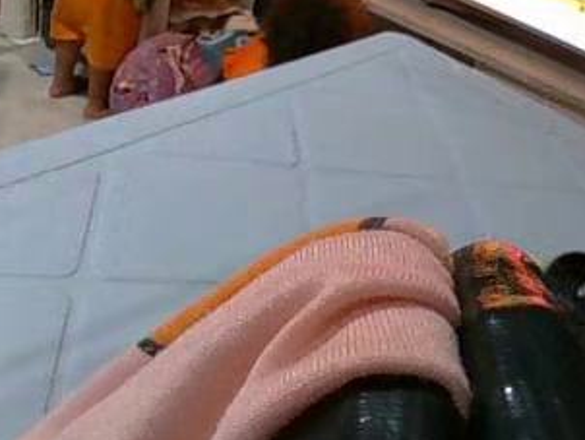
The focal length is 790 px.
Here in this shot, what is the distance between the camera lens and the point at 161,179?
0.41 metres

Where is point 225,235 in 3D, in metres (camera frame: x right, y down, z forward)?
(-0.032, 0.008, 0.387)

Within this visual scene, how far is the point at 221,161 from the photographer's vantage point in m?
0.44

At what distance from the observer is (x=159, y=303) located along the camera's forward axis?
337 millimetres

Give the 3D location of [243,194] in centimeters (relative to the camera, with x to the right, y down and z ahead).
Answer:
(-2.6, -1.3, 42.1)

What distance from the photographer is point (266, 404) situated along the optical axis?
0.07m

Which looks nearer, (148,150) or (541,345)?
(541,345)

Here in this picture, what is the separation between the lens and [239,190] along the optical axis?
42.2 cm

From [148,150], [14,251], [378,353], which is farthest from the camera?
[148,150]

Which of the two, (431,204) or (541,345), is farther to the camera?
(431,204)

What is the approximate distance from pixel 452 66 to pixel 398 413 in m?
0.64

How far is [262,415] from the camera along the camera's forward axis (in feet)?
0.22

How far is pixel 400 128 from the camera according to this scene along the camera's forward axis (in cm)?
53.7

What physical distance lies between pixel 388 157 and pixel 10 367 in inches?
10.97

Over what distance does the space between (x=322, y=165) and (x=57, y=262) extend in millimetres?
180

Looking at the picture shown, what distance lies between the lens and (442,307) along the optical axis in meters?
0.08

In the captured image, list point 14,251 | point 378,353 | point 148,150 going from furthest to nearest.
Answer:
point 148,150, point 14,251, point 378,353

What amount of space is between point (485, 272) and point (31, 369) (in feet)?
0.80

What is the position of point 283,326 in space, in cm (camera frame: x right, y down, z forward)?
(-0.1, 1.1, 7.8)

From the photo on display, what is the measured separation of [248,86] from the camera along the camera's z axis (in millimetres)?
531

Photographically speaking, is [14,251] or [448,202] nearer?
[14,251]

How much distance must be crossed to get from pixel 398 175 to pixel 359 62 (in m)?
0.17

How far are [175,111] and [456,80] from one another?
10.66 inches
